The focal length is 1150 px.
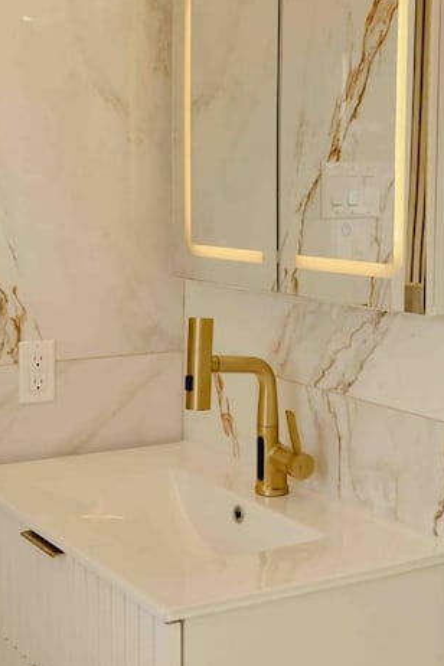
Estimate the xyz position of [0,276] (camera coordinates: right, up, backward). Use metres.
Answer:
(-0.43, 0.11, -2.23)

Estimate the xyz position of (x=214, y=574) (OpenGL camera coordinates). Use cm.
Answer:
(-1, -34, -161)

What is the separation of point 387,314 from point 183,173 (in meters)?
0.57

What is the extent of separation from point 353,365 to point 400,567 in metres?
0.39

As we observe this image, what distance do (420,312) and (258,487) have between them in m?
0.51

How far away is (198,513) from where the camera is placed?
212 cm

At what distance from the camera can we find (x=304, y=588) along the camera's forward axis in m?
1.60

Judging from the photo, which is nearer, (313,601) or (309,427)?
(313,601)

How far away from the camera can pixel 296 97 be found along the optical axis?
1890mm

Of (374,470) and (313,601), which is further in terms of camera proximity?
(374,470)

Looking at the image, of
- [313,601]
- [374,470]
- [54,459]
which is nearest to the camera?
[313,601]

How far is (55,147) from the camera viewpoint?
7.41 ft

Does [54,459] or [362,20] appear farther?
[54,459]

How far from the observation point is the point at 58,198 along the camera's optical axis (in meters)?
2.27

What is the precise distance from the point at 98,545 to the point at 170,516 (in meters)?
0.42

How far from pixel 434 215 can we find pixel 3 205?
3.02 ft

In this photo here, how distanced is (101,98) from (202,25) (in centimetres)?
28

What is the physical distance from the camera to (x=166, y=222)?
94.6 inches

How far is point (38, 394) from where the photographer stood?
2.29m

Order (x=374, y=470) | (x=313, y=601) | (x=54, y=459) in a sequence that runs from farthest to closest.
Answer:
1. (x=54, y=459)
2. (x=374, y=470)
3. (x=313, y=601)

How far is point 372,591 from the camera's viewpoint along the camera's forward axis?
66.1 inches

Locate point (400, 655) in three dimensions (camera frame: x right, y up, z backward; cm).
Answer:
(26, -48, -172)

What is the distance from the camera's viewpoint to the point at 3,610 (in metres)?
2.05
